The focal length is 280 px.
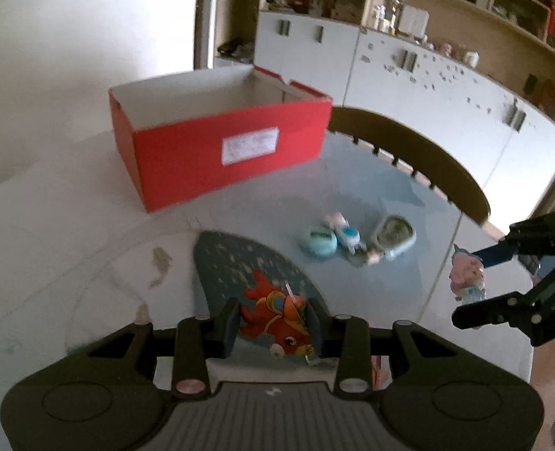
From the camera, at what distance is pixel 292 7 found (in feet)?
6.530

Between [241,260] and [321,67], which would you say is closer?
[241,260]

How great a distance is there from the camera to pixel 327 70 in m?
1.917

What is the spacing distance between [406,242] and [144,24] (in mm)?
1216

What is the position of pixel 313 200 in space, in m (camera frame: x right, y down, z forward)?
(0.047, -0.033, 0.363)

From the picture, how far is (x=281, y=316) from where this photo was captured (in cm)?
14.7

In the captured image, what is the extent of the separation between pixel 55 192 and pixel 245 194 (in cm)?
29.0

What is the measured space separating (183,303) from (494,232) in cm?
215.6

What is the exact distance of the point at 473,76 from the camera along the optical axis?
123.8 centimetres

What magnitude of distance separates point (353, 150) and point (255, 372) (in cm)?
41.9

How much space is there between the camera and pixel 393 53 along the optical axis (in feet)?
4.990

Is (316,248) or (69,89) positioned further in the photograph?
(69,89)

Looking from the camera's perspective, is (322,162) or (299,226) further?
(322,162)

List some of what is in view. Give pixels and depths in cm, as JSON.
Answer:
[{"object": "figurine", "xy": [467, 276], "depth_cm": 18.4}, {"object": "red goldfish toy", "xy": [276, 317], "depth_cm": 14.7}, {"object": "open red box", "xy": [220, 157], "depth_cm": 31.9}, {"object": "dark fan-shaped mat", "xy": [235, 261], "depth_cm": 27.5}]

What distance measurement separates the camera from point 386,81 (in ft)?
5.481

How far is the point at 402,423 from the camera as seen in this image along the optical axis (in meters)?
0.040

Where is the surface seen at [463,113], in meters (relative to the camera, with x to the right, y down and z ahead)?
(1.210, -0.743, 1.408)

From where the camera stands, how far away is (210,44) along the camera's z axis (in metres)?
2.455
